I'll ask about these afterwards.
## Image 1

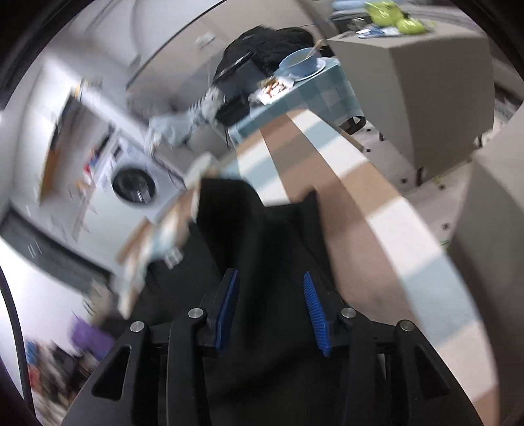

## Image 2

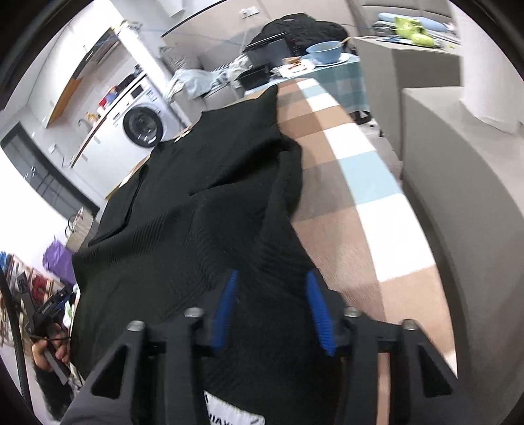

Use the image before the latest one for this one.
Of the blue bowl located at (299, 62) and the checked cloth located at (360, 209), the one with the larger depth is the blue bowl.
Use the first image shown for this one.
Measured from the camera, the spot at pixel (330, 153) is 0.258 meters away.
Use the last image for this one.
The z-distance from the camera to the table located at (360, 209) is 0.175 meters.
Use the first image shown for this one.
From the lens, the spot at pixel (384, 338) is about 0.063 meters away.
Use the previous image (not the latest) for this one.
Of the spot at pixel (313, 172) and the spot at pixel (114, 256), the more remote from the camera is the spot at pixel (114, 256).
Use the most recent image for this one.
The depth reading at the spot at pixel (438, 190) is 0.153 meters.
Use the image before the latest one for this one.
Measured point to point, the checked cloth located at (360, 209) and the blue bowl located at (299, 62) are 0.821 meters apart.
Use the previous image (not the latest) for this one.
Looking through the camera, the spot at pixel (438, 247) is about 0.129 meters away.
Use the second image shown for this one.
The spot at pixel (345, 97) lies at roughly 0.846 meters from the camera.
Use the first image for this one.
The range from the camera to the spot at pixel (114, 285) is 2.388 meters.
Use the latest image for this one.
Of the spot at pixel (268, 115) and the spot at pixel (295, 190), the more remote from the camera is the spot at pixel (268, 115).
